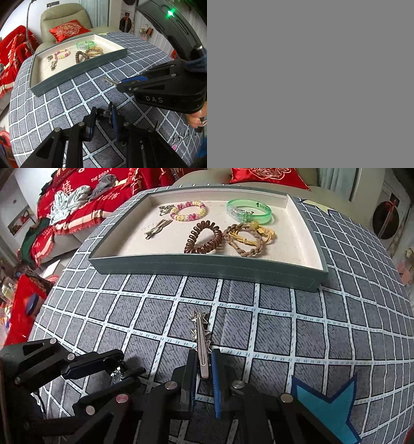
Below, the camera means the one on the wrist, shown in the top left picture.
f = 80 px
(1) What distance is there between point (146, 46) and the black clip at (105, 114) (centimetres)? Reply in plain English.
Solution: The segment joining point (146, 46) and the black clip at (105, 114) has a length of 42.6 centimetres.
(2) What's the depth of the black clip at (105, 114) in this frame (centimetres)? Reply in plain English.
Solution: The black clip at (105, 114) has a depth from the camera of 11.5 centimetres.
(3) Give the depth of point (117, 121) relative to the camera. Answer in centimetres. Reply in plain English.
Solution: Point (117, 121) is at a depth of 8.2 centimetres.
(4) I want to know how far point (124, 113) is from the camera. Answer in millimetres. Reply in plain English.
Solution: The camera is separated from point (124, 113) by 134 millimetres.
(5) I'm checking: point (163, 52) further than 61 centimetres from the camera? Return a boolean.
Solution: false
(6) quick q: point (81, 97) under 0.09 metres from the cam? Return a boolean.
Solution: false
